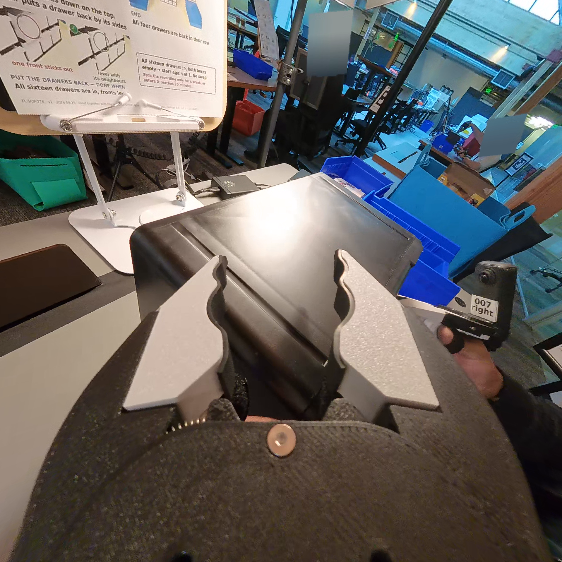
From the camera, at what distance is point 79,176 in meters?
1.384

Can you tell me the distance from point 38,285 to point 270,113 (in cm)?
64.1

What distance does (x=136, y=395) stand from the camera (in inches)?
2.48

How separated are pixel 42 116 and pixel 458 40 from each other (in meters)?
7.440

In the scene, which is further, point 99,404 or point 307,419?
point 307,419

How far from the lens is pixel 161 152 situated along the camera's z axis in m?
2.122

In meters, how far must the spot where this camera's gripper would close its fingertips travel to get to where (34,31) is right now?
0.342

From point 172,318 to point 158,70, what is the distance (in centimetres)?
40.7

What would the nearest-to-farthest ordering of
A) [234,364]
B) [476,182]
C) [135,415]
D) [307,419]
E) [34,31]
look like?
[135,415] → [307,419] → [234,364] → [34,31] → [476,182]

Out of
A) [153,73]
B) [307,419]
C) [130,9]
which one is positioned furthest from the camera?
[153,73]

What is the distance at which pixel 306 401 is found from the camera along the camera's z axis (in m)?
0.119

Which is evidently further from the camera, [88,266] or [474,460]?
[88,266]

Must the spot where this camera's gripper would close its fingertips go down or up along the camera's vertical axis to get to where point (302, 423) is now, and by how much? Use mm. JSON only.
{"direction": "down", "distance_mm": 48}

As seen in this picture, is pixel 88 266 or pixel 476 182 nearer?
pixel 88 266

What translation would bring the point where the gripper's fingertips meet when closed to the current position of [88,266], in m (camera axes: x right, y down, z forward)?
(-0.283, -0.005, 0.193)

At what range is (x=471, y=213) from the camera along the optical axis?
804mm

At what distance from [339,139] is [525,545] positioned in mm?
4875

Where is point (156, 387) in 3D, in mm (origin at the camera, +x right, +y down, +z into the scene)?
(-34, 29, 64)

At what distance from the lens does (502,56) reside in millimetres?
4616

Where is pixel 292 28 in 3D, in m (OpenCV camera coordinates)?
(0.026, -0.558, 0.520)

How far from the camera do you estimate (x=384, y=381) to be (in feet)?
0.216

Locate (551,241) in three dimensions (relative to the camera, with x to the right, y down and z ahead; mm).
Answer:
(4912, -719, 4276)

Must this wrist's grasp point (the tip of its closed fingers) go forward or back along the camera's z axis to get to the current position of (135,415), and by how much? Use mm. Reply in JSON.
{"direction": "back", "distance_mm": 94}

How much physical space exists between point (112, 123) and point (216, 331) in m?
0.366

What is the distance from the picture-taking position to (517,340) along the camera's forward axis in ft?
7.501

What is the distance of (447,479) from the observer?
45 mm

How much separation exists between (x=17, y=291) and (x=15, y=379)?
0.115 meters
